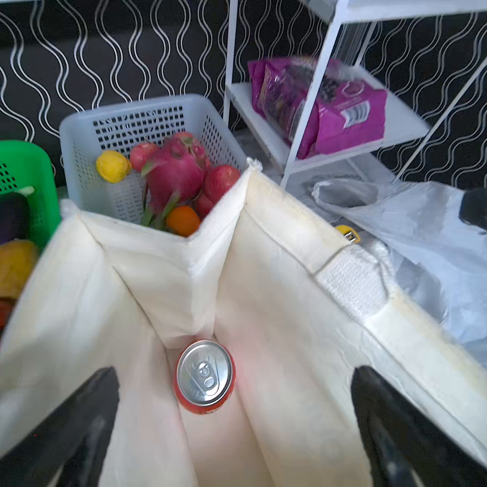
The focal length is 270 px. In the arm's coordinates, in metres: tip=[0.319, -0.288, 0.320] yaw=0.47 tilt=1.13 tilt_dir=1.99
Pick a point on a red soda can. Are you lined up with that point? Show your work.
Red soda can: pixel (204, 377)
Spot straight below the gripper: (208, 435)
Gap right in the picture ≈ -0.010 m
Gap up in the picture ≈ 0.038 m
Picture right, in the arm's axes = (cos(yaw), sin(yaw)) = (cos(0.47), sin(0.47)) = (0.892, 0.453)
Picture up, in the arm's axes = (-sin(yaw), cos(yaw)) = (-0.453, 0.892)
Move = gap right × picture right + gap up × picture up = -0.010 × (0.892, 0.453) + 0.038 × (-0.453, 0.892) = (-0.026, 0.029) m
Target = tip + move = (0.319, -0.288) + (-0.026, 0.029) = (0.293, -0.259) m
Length of the move = √((-0.026)² + 0.029²) = 0.039 m
Lined up (within 0.02 m)? 0.039 ≥ 0.02, so no
